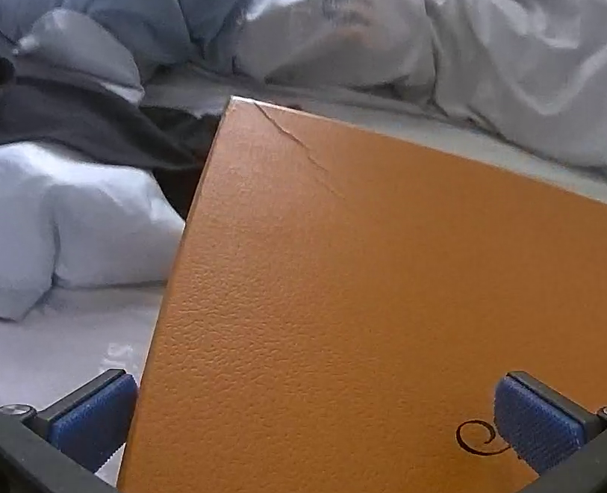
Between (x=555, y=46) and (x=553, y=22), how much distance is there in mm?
58

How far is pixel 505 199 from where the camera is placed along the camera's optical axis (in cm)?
18.7

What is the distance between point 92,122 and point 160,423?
45.1cm

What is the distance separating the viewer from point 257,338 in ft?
0.44

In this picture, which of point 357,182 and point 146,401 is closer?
point 146,401

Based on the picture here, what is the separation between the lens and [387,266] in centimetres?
15.8

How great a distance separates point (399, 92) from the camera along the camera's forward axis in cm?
82.3

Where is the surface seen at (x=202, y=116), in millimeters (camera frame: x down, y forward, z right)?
(-155, 651, -121)

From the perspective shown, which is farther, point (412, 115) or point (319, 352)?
point (412, 115)

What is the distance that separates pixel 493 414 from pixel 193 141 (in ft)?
1.76

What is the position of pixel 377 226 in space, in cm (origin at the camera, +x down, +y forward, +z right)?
(-0.6, 16.6, 2.2)

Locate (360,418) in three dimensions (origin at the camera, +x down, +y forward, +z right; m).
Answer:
(0.040, 0.126, 0.013)

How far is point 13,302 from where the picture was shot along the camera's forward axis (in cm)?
38.7

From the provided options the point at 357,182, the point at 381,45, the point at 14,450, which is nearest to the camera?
the point at 14,450

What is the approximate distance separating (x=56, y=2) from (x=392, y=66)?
1.727 ft

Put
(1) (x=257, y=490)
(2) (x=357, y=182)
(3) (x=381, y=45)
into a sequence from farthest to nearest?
(3) (x=381, y=45), (2) (x=357, y=182), (1) (x=257, y=490)

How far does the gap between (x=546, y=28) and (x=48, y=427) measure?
915 millimetres

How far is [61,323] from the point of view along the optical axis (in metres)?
0.40

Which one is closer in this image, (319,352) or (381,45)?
(319,352)

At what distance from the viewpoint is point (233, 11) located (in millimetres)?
752

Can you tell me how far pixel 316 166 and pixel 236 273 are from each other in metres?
0.05

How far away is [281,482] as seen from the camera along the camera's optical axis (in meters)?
0.11

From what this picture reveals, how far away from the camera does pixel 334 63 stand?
0.78 meters
